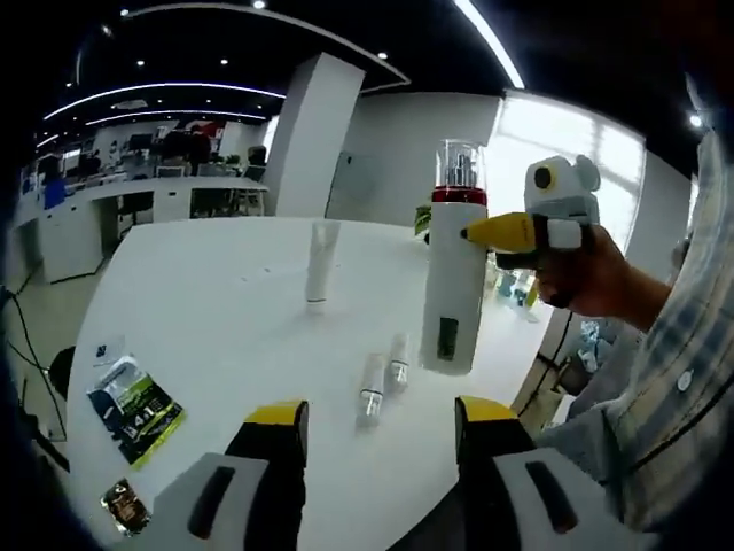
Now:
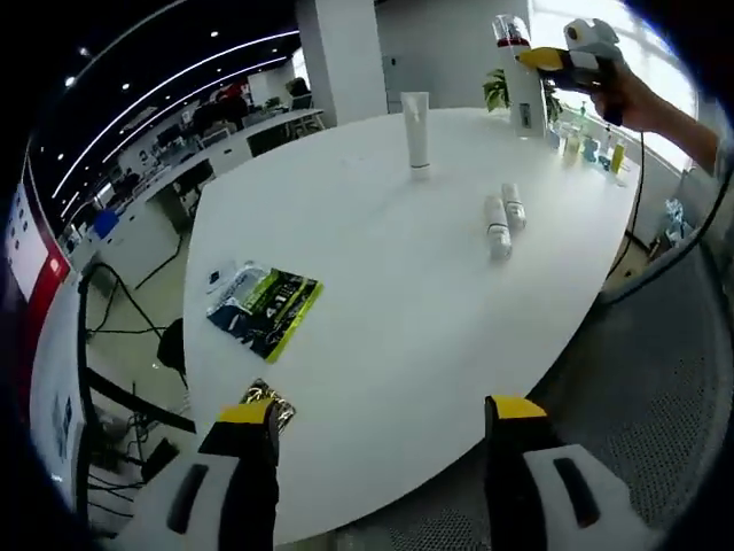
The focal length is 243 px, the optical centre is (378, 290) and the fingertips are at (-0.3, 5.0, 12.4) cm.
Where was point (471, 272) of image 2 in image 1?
[336, 437]
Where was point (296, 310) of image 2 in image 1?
[160, 429]
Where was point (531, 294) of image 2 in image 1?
[393, 467]
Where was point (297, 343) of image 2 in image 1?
[158, 462]
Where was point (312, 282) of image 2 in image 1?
[178, 408]
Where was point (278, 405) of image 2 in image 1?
[138, 510]
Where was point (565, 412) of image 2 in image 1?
out of view
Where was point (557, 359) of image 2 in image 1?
[411, 531]
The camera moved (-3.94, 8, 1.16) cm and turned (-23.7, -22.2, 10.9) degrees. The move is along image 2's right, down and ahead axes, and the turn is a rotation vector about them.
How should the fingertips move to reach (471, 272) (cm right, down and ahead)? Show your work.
Same point in image 1: (336, 437)
Lens distortion: too large to triangulate
Depth ≈ 27.9 cm
Right of the camera ≈ 11.4 cm
Down from the camera ≈ -2.2 cm
From the fingertips = (right, down, depth) − fingertips = (11.4, -2.2, 27.9) − (-0.3, 5.0, 12.4) = (11.7, -7.2, 15.5) cm
Between the fingers? no
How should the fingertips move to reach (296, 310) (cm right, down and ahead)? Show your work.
Same point in image 1: (160, 429)
Lens distortion: too large to triangulate
Depth ≈ 27.4 cm
Right of the camera ≈ -9.6 cm
Down from the camera ≈ 2.3 cm
From the fingertips = (right, down, depth) − fingertips = (-9.6, 2.3, 27.4) − (-0.3, 5.0, 12.4) = (-9.3, -2.7, 15.0) cm
Between the fingers? no
